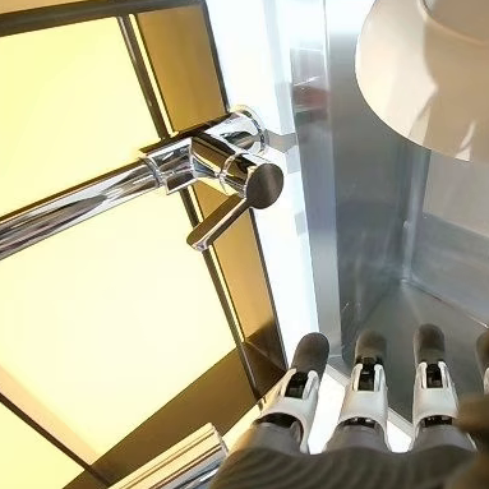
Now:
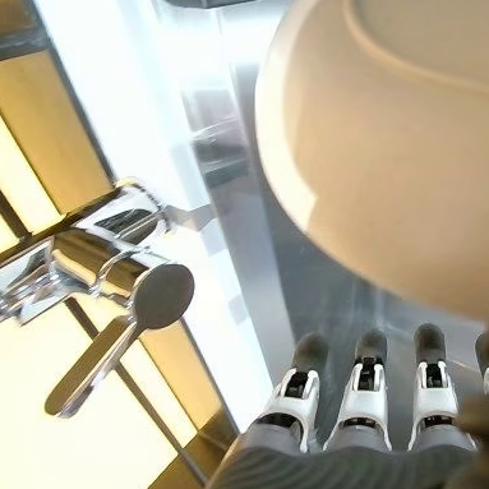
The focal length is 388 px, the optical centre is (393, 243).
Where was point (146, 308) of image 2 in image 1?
[255, 189]
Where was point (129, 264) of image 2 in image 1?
[242, 161]
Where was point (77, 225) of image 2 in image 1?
[205, 132]
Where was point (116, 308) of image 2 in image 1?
[232, 189]
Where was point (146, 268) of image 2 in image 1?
[254, 164]
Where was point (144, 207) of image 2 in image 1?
[248, 130]
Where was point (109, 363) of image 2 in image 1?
[227, 222]
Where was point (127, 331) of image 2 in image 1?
[239, 204]
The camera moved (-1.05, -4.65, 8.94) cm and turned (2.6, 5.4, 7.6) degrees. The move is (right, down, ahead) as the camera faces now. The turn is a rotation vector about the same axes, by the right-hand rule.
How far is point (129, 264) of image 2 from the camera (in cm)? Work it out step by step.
In image 1: (242, 161)
Lens distortion: small
Without the rotation = (242, 161) rotated by (-2.6, -5.4, -7.6) degrees = (191, 200)
Disparity in y = 200 − 264 = -64 px
Pixels from centre = 200 − 243 = -43 px
Depth = (focal length × move down − pixels from centre × move ahead) / disparity = (388 × (-4.65) − (-43) × 8.94) / (-64) = (-1804.2 − (-384.42)) / (-64) = -1419.78 / (-64) = 22.2 cm
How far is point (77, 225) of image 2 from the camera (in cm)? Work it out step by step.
In image 1: (205, 132)
Lens distortion: small
Without the rotation = (205, 132) rotated by (-2.6, -5.4, -7.6) degrees = (147, 175)
Disparity in x = 147 − 77 = 70 px
Pixels from centre = 147 − 393 = -246 px
Depth = (focal length × move right − pixels from centre × move ahead) / disparity = (388 × (-1.05) − (-246) × 8.94) / 70 = (-407.4 − (-2199.24)) / 70 = 1791.84 / 70 = 25.6 cm
